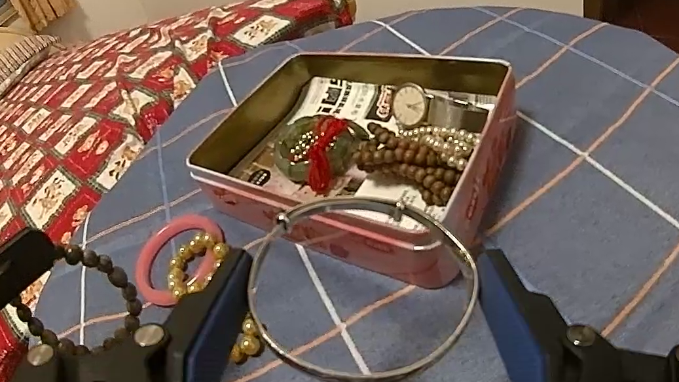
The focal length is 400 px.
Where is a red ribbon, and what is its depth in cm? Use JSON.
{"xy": [330, 126], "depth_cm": 28.1}
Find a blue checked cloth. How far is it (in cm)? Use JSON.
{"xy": [646, 200], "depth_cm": 19.0}
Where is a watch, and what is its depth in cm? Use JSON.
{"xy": [413, 109], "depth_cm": 28.5}
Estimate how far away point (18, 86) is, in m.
1.197
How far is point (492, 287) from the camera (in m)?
0.102
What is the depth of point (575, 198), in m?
0.211
